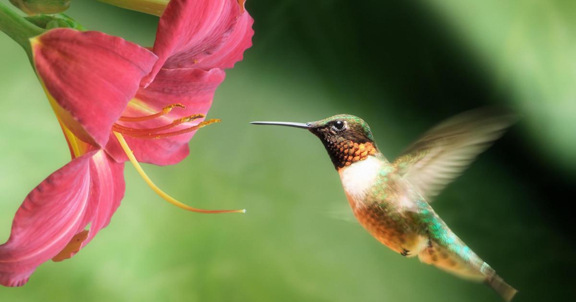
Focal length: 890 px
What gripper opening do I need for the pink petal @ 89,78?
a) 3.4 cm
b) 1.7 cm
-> a
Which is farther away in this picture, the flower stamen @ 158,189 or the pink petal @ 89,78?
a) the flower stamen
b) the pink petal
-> a
